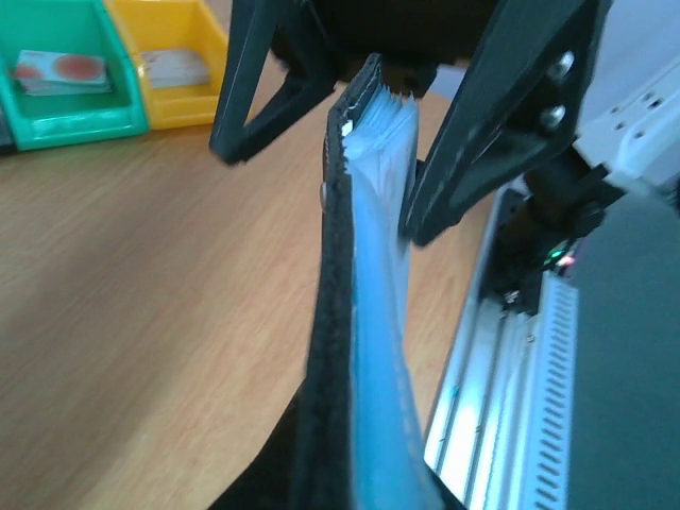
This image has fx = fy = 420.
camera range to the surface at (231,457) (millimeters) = 314
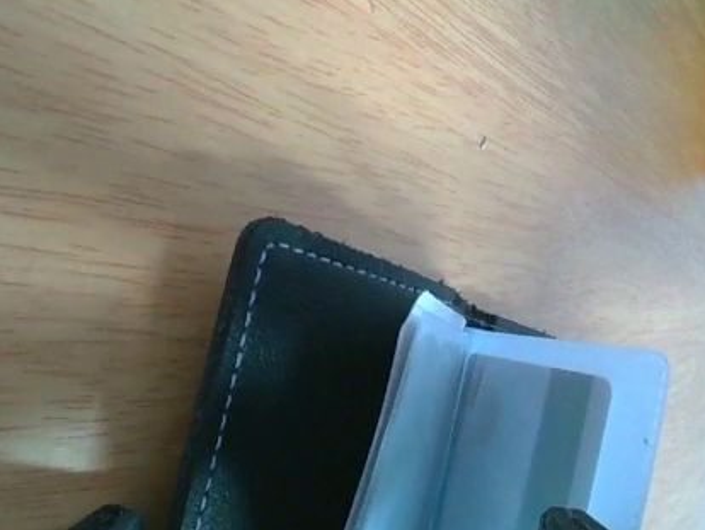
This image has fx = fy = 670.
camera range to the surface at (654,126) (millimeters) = 270
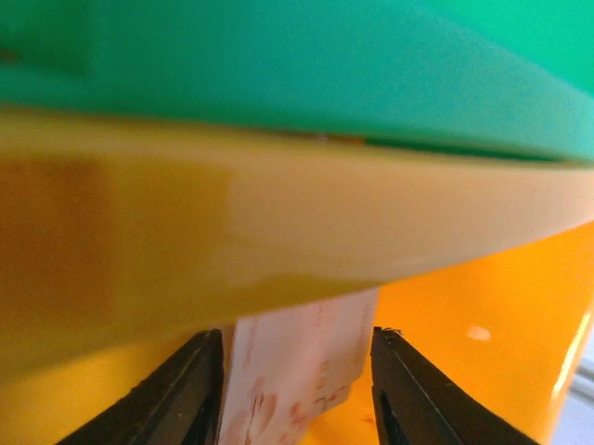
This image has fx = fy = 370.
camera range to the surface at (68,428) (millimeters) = 95
